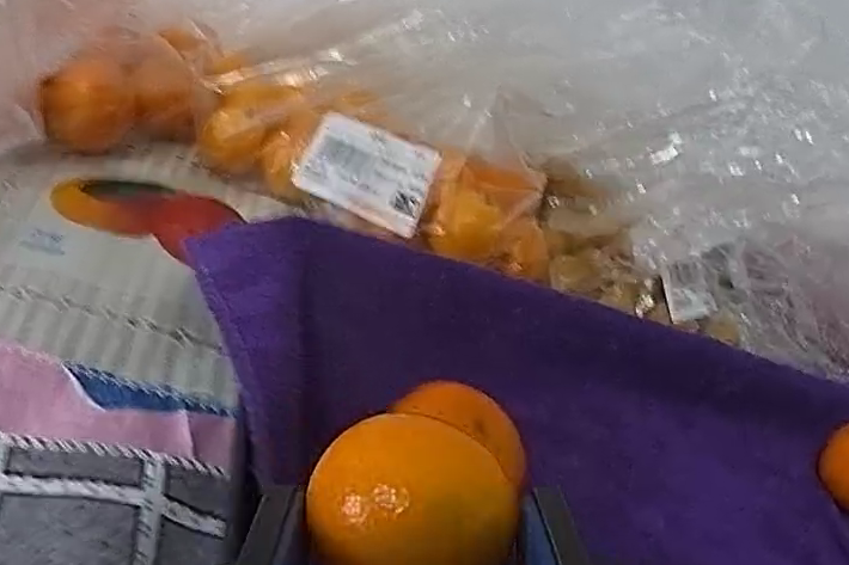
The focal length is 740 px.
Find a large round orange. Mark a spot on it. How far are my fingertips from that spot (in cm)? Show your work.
Where the fingertips would meet: pixel (411, 513), depth: about 13.1 cm
Large round orange: pixel (408, 507), depth: about 10.5 cm
Forward = object depth - fingertip depth = 10.5 - 13.1 = -2.6 cm
Right of the fingertips: about 0.0 cm
Down from the fingertips: about -0.8 cm
Straight-line distance = sqrt(forward^2 + right^2 + down^2) = sqrt((-2.6)^2 + 0.0^2 + (-0.8)^2) = 2.7 cm
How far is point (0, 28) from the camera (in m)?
0.195
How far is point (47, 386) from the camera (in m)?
0.187
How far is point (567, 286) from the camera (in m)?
0.318
